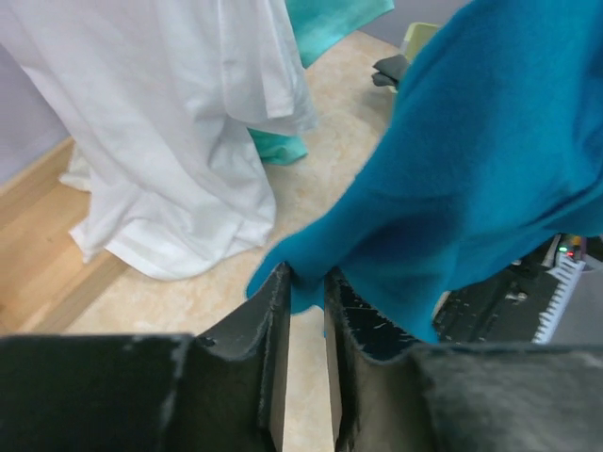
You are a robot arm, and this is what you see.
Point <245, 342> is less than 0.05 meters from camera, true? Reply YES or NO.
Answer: NO
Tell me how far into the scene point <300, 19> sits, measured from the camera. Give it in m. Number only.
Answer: 0.400
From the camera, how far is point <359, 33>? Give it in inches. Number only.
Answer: 32.7
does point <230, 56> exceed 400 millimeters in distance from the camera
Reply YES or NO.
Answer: NO
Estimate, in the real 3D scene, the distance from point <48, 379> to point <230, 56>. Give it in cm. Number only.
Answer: 33.6
